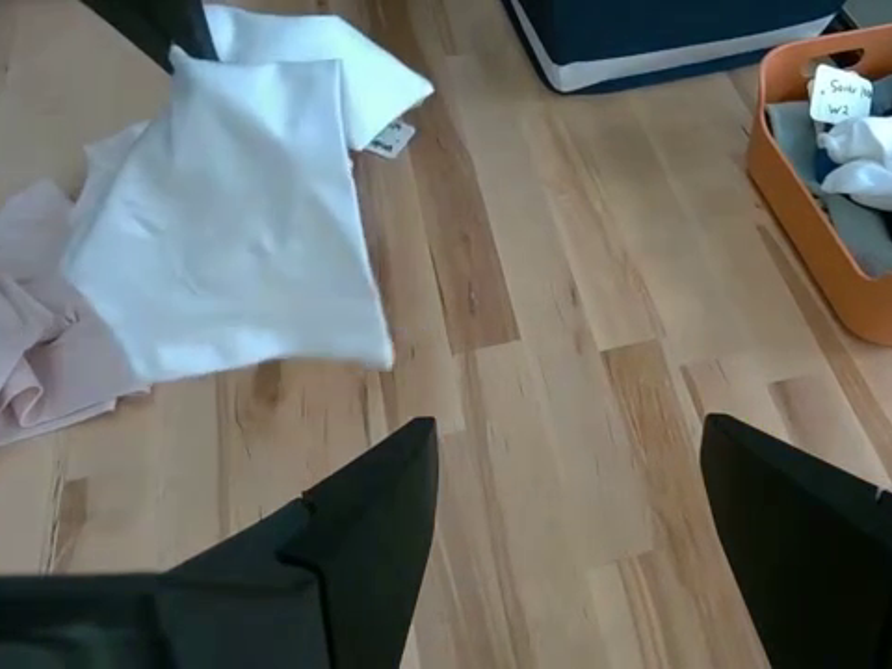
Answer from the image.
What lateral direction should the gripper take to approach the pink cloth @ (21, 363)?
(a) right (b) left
b
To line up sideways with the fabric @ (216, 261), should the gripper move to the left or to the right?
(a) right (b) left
b
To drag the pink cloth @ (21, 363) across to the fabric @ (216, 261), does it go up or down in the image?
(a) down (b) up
b
